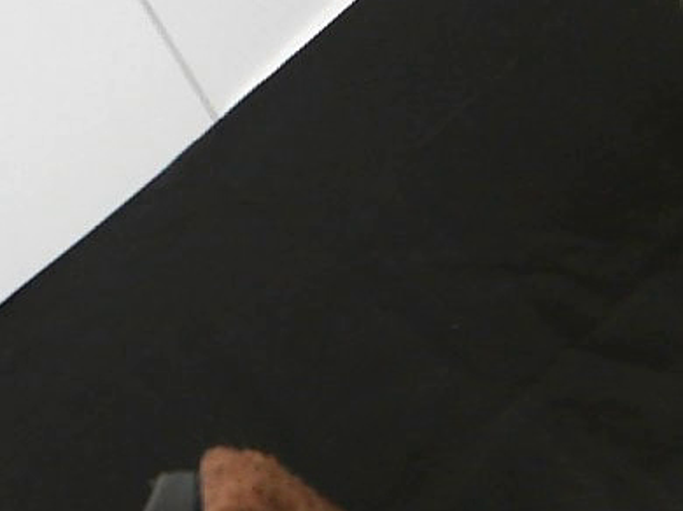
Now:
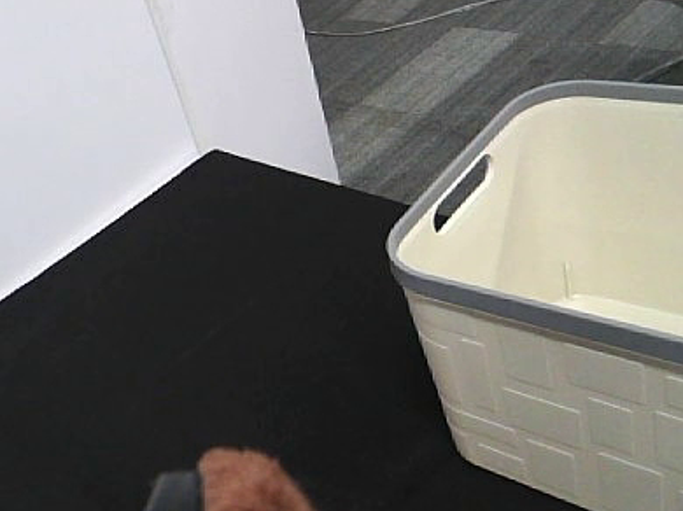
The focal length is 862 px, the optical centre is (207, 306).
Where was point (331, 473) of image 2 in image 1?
[597, 227]
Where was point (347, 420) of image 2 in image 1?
[613, 177]
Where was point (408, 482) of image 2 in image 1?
[682, 230]
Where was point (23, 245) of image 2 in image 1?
[263, 37]
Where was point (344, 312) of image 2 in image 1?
[606, 71]
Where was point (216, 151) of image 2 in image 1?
out of view
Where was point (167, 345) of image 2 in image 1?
[415, 121]
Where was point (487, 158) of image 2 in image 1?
out of view
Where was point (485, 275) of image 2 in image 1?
out of view
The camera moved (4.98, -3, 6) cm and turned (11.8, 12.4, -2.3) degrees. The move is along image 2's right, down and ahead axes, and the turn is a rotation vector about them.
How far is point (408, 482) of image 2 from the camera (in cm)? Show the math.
Same point in image 1: (682, 230)
Lens distortion: small
Corrected for the turn = (682, 230) rotated by (-11.8, -12.4, 2.3) degrees = (462, 422)
Disparity in y = 422 - 482 = -60 px
Pixels from centre = 422 - 306 = 116 px
Depth = (focal length * move down - pixels from centre * move ahead) / disparity = (862 * (-3) - 116 * 6) / (-60) = (-2586 - 696) / (-60) = -3282 / (-60) = 54.7 cm
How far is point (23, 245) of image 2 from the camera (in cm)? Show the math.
Same point in image 1: (263, 37)
Lens distortion: small
Corrected for the turn = (263, 37) rotated by (-11.8, -12.4, 2.3) degrees = (83, 220)
Disparity in x = 83 - 23 = 60 px
Pixels from centre = 83 - 207 = -124 px
Depth = (focal length * move right - pixels from centre * move ahead) / disparity = (862 * 4.98 - (-124) * 6) / 60 = (4292.76 - (-744)) / 60 = 5036.76 / 60 = 83.9 cm
